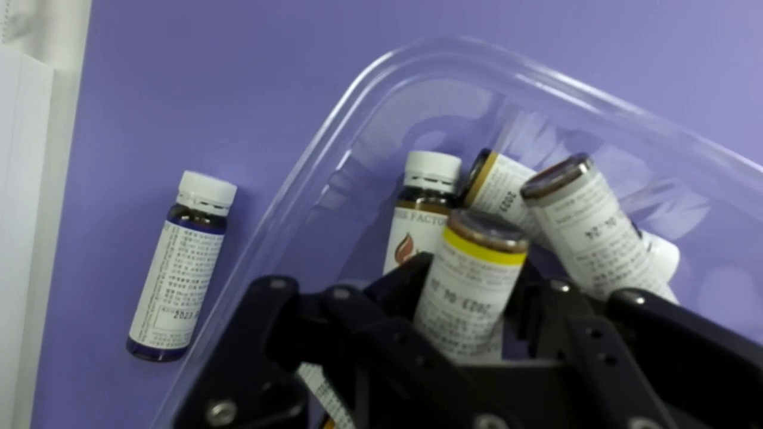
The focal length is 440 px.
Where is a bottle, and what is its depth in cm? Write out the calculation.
Pixel: (192, 236)
Opposite edges: (151, 361), (211, 177)
Apparent span = √((211 - 151)² + (361 - 177)²) = 194 px
Real span ≈ 7.8 cm
Depth = focal length · real span / apparent span = 440 · 7.8 / 194 = 17.7 cm
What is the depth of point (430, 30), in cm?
19.0
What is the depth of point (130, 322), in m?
0.204
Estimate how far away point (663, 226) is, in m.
0.174
